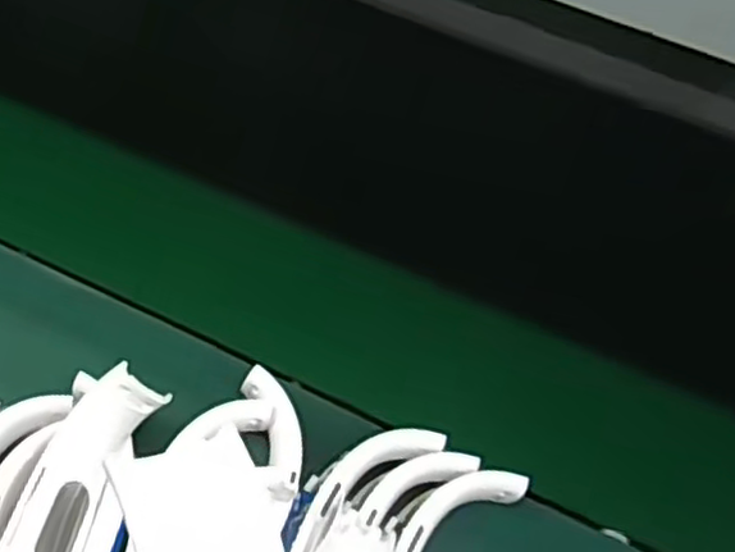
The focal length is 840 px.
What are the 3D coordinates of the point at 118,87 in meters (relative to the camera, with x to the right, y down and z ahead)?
(-0.278, -0.211, 0.905)

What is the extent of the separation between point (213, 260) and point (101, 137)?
18.6 cm

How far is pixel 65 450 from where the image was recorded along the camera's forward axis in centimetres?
50.1

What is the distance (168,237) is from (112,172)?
9.4 cm

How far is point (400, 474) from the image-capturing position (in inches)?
22.55

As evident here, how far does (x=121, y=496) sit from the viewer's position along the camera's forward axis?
0.494 metres

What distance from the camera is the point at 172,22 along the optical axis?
35.38 inches

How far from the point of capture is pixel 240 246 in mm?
923

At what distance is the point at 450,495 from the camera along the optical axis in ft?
1.910

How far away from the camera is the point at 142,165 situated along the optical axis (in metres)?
0.895

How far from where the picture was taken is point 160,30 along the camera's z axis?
2.951ft

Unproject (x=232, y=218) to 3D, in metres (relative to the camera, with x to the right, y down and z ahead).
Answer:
(-0.152, -0.064, 0.921)

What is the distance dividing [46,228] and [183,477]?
1.375 feet

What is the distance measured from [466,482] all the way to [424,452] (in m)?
0.035

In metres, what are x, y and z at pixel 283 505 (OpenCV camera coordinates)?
(-0.056, 0.147, 0.539)

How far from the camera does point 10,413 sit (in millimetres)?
531
